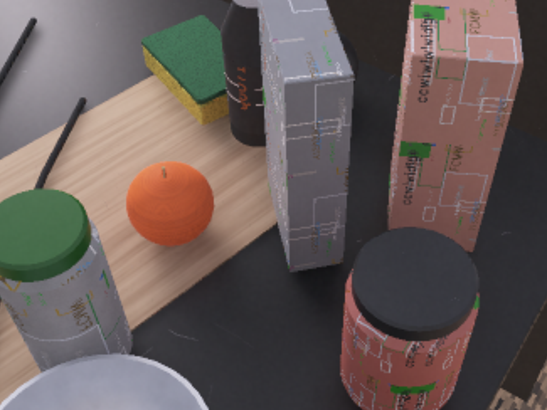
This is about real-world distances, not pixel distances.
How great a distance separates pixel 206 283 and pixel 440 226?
17.9 cm

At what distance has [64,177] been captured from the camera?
667 millimetres

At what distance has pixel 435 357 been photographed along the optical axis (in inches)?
17.68

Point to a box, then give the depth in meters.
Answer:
[453, 110], 0.497 meters

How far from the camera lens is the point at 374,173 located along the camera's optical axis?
663 mm

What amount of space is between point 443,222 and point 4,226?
30.0cm

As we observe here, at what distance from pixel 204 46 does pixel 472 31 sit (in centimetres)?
30.4

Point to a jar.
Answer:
[408, 323]

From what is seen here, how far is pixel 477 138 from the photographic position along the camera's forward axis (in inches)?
20.20

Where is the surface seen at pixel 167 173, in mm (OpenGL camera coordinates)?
(-75, 22, -587)

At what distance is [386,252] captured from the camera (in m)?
0.464

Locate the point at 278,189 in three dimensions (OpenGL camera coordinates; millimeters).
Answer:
(4, 12, -580)

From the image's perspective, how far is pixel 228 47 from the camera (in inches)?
24.16

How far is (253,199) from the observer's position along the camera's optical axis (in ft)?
2.119

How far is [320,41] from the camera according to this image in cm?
47.9
